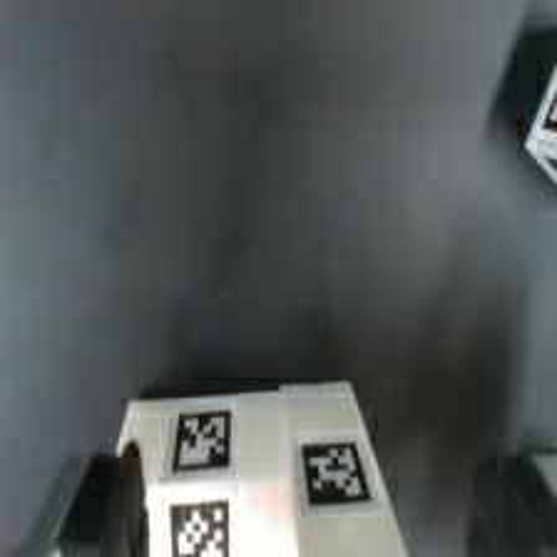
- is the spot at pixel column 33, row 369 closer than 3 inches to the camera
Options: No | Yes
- No
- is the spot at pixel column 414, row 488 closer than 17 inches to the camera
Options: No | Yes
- Yes
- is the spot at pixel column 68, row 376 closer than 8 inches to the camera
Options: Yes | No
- Yes
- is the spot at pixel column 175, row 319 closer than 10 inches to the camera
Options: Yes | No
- Yes
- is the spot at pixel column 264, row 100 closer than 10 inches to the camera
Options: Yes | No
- Yes
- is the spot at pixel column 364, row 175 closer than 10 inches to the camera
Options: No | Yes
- Yes
